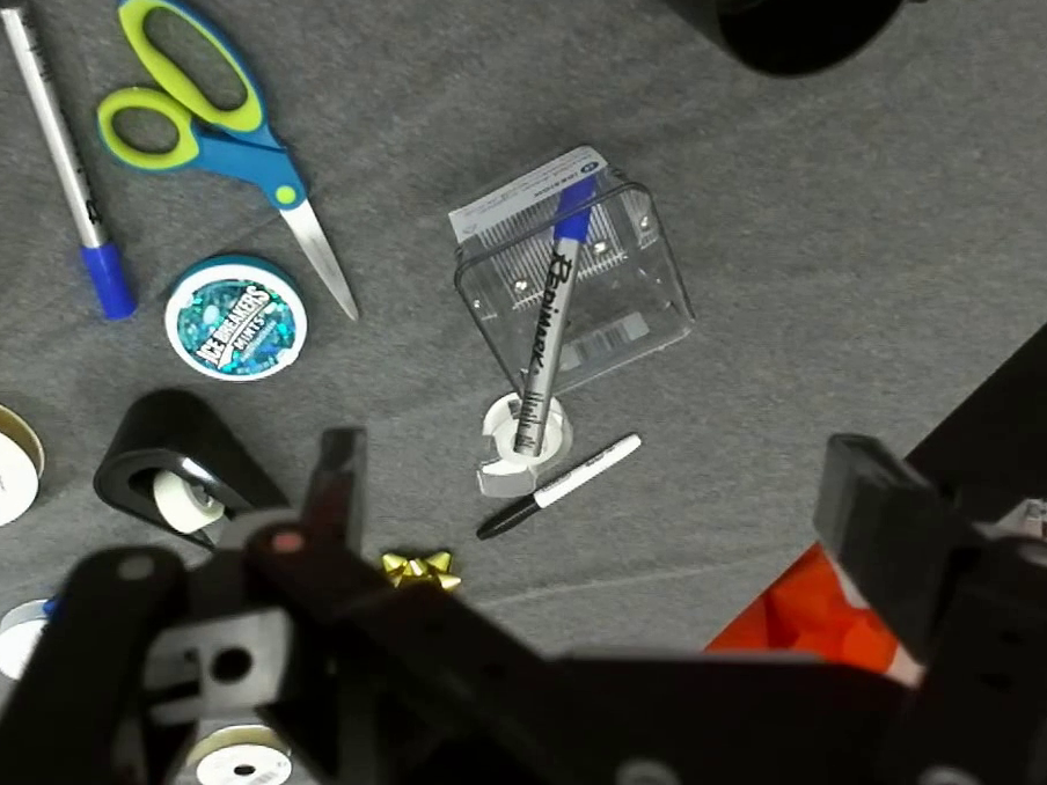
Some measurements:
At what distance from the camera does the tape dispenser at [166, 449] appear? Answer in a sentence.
Relative to the camera, the tape dispenser at [166, 449] sits at a depth of 47.5 centimetres.

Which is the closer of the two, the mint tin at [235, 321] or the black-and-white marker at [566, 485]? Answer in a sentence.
Of the two, the mint tin at [235, 321] and the black-and-white marker at [566, 485], the one nearest the camera is the mint tin.

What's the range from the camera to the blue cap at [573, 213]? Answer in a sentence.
The estimated depth of the blue cap at [573, 213] from the camera is 43.8 centimetres.

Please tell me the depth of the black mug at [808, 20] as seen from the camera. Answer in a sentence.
The camera sees the black mug at [808, 20] at a depth of 36.7 centimetres.

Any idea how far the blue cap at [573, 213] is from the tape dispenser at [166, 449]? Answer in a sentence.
Taking depth into account, the blue cap at [573, 213] and the tape dispenser at [166, 449] are 25.8 centimetres apart.

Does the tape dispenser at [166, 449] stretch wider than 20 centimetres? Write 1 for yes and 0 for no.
0

